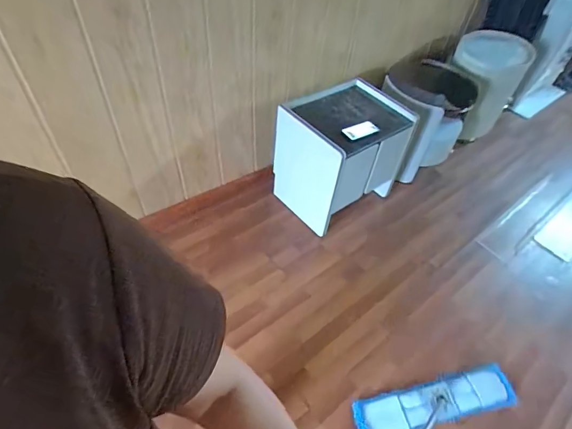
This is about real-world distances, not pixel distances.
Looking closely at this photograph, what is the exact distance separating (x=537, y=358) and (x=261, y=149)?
148.2 cm

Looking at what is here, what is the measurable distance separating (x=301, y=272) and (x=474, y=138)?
1.465 m

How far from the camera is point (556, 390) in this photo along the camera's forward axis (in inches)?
49.17

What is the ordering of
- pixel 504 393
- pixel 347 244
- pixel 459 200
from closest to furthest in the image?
pixel 504 393, pixel 347 244, pixel 459 200

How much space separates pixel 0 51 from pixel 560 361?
2044mm

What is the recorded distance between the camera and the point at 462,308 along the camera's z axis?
1.491 metres

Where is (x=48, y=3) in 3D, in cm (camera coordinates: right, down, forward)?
(-60.1, -53.3, 100.2)

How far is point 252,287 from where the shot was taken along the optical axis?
1559mm

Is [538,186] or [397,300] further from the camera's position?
[538,186]

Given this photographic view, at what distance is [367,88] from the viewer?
1719 millimetres

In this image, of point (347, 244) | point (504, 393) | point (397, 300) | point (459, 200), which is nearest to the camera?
point (504, 393)

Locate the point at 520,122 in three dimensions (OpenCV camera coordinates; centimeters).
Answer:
(157.8, -60.9, 238.4)

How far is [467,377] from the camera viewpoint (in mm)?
1243

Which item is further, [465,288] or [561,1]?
[561,1]

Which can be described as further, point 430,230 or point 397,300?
point 430,230

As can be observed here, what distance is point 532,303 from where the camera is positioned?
1480mm

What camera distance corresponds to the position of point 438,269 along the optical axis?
161.1 cm

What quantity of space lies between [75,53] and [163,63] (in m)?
0.262

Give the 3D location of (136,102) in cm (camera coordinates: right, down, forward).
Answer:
(-51.9, -38.8, 133.1)

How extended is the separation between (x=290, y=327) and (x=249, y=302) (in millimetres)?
218

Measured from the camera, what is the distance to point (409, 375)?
1.292 m

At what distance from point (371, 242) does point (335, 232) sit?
17.7 centimetres

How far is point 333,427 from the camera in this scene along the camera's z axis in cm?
118.5
